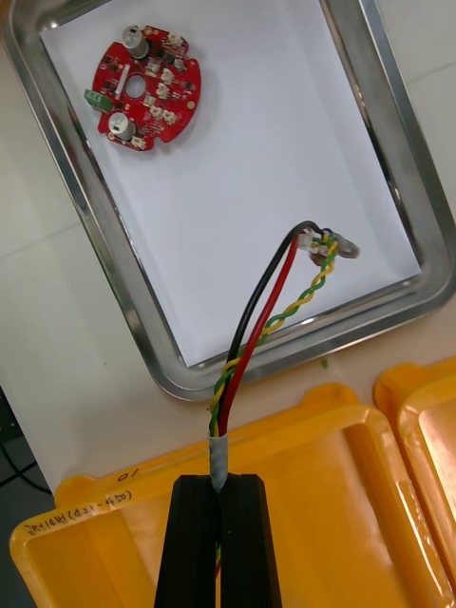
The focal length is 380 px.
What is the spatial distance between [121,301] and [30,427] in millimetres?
164

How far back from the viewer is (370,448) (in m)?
0.28

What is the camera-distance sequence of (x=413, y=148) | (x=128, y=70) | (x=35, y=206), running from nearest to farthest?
(x=413, y=148) → (x=128, y=70) → (x=35, y=206)

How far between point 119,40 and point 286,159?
164 mm

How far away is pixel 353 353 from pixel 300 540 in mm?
183

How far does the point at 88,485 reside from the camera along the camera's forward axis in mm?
331

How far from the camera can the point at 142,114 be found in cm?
29.3

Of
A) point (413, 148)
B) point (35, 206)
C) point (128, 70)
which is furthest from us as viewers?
point (35, 206)

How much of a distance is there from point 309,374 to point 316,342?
46mm

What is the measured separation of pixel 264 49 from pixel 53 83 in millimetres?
170

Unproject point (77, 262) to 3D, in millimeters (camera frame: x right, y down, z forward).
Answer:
(-124, -36, 325)

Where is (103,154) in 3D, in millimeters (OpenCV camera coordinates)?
(-97, -124, 309)

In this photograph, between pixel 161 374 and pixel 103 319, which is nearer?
pixel 161 374

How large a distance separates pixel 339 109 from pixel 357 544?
15.02 inches

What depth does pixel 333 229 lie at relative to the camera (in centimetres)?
30.7

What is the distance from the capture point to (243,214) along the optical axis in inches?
12.13

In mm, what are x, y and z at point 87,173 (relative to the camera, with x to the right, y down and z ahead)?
(-105, -104, 297)

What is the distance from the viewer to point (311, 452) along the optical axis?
334mm

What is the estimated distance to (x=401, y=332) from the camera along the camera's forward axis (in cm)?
31.7

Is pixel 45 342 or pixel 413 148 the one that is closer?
pixel 413 148

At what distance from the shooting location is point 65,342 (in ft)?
1.10

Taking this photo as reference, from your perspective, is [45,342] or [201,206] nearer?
[201,206]

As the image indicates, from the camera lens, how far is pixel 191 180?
30.7 cm
